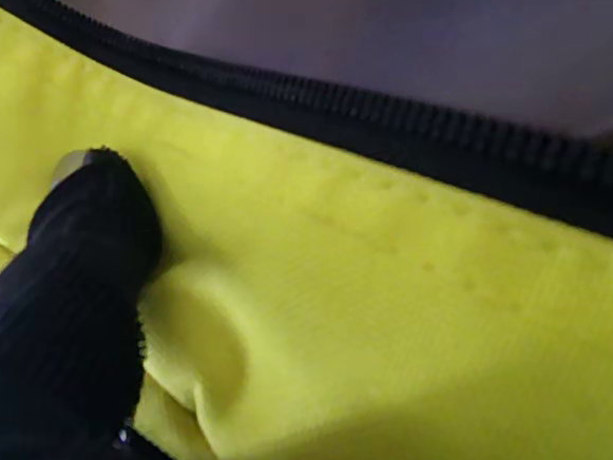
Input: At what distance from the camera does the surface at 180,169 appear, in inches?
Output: 4.0 in
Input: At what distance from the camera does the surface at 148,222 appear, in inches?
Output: 4.0 in
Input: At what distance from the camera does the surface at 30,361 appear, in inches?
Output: 2.5 in
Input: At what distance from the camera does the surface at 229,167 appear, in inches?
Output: 3.9 in
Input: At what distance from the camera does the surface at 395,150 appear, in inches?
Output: 3.5 in
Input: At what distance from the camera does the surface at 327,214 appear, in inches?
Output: 3.6 in
